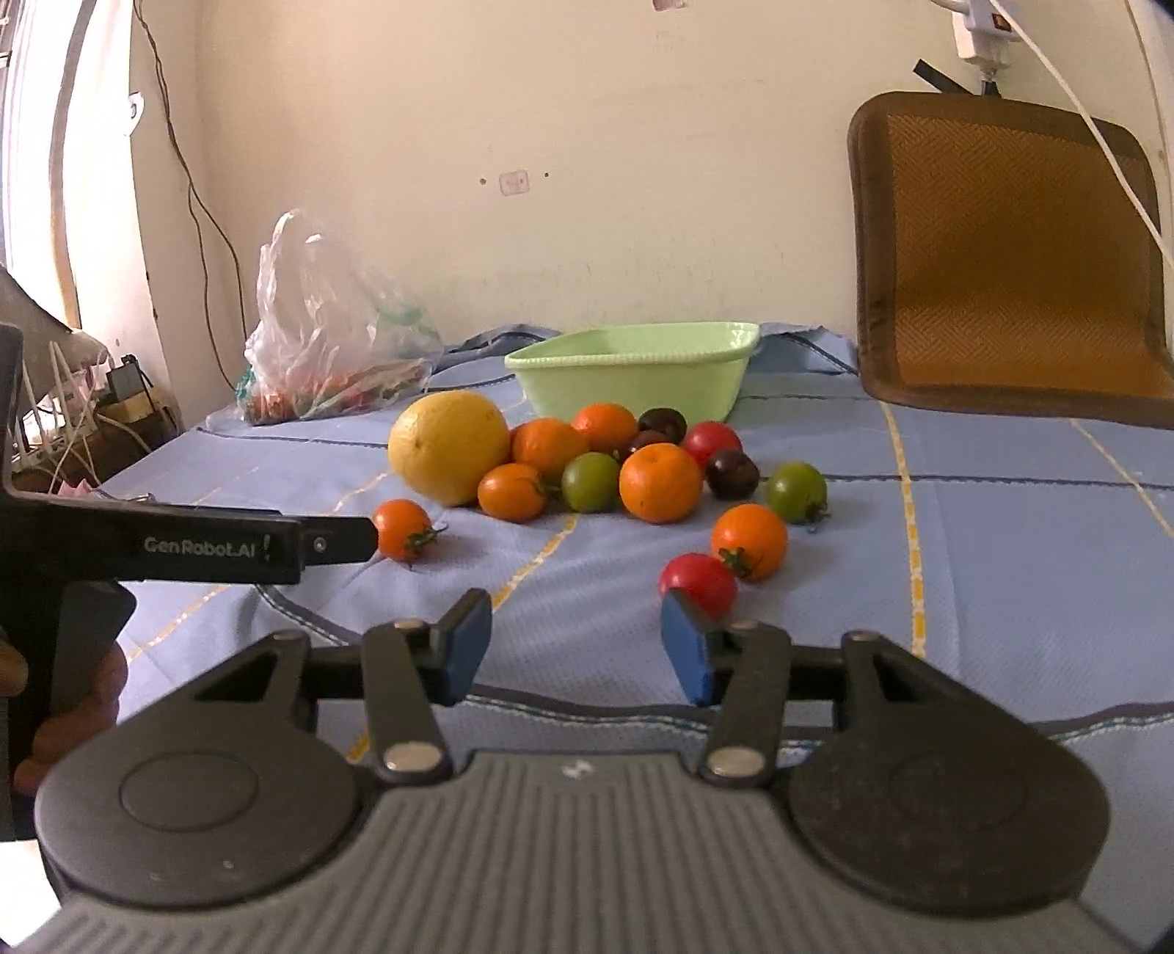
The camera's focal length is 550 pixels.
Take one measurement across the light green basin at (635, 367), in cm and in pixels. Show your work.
Physical span ≈ 15.5 cm
Edges: (511, 372), (745, 372)
Span in the image = 745 - 511 = 234 px
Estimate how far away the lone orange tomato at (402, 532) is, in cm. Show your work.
Physical span ≈ 3.0 cm
Edges: (383, 503), (419, 557)
Span in the image = √((419 - 383)² + (557 - 503)²) = 65 px
Depth = focal length × physical span / span in the image = 550 × 3.0 / 65 = 25.4 cm
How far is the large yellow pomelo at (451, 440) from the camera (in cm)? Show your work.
Physical span ≈ 6.2 cm
Edges: (411, 490), (486, 398)
Span in the image = √((486 - 411)² + (490 - 398)²) = 119 px
Depth = focal length × physical span / span in the image = 550 × 6.2 / 119 = 28.7 cm
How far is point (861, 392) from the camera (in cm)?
39.8
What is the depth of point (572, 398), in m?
0.363
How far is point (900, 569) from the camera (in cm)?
18.1
